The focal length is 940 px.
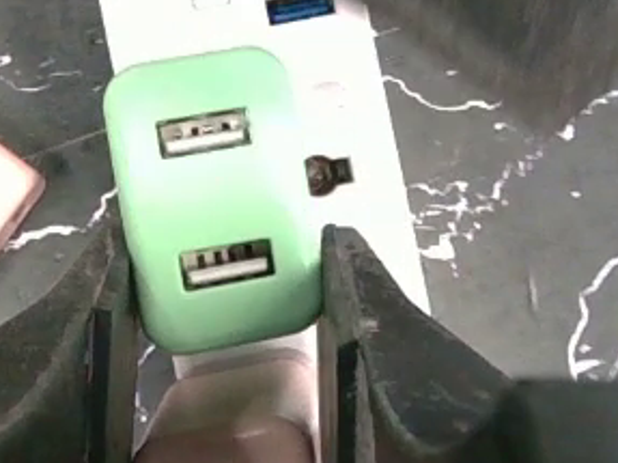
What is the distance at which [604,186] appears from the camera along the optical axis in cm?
27.8

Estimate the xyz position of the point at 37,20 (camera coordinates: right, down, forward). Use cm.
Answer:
(-7.6, -5.9, 25.5)

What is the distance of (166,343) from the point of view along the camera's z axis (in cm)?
12.4

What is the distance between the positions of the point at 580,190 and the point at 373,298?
0.600ft

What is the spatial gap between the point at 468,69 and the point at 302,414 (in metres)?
0.063

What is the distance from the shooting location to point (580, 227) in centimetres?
27.6

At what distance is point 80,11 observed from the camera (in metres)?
0.257

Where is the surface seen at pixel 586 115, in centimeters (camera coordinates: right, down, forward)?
(8.3, -3.5, 27.8)

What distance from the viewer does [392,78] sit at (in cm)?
26.9

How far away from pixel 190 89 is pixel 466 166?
16.1cm

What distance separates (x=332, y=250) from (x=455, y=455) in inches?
3.25

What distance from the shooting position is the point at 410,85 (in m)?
0.270

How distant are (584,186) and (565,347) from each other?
47 mm

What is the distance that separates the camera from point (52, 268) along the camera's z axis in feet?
0.831

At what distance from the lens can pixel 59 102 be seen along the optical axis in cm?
25.5

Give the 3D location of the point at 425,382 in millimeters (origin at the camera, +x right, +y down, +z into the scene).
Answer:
(10, 13, 85)

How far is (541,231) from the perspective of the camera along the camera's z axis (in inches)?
10.79
